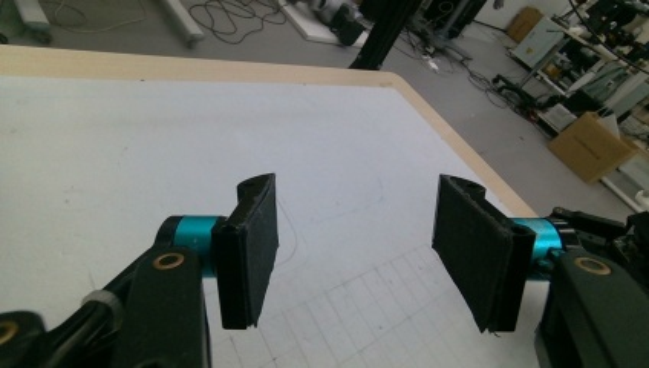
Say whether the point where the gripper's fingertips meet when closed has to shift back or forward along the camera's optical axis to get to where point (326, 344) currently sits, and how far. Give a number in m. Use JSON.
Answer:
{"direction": "forward", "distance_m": 0.118}

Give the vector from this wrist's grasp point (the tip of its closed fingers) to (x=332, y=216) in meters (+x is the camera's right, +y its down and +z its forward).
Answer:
(-0.002, 0.023, 0.201)

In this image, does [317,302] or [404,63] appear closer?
[317,302]

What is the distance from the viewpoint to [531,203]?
1.92 m

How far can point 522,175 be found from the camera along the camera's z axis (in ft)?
6.92

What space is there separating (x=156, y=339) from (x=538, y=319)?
39.8cm

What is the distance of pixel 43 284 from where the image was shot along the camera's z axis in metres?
0.19

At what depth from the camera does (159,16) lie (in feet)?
5.20

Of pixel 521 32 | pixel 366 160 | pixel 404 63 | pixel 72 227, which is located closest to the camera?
pixel 72 227

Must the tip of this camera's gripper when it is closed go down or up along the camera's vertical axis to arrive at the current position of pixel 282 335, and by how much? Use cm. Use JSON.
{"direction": "down", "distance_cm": 9.4}

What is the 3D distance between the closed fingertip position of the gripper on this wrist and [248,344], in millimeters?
147

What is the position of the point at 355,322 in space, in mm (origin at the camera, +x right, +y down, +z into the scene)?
(24, 105, 252)

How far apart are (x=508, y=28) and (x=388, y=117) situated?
502.0 cm

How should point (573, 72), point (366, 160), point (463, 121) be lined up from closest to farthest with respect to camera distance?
point (366, 160) < point (463, 121) < point (573, 72)

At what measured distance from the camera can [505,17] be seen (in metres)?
4.31

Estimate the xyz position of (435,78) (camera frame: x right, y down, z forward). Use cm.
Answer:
(87.3, -82.9, 261.4)

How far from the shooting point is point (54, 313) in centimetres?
18.0

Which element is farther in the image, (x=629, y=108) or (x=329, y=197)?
(x=629, y=108)

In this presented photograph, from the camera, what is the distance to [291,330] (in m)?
0.23

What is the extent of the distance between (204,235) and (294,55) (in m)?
1.98

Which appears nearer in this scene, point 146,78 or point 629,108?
point 146,78

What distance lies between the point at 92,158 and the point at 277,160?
0.15 meters

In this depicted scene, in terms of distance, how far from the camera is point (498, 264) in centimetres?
7.2

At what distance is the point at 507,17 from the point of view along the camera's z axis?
14.165 ft

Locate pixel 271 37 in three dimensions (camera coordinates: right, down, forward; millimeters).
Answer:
(-310, -855, 1934)

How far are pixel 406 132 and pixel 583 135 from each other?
273.2 cm

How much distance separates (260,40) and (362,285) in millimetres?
1848
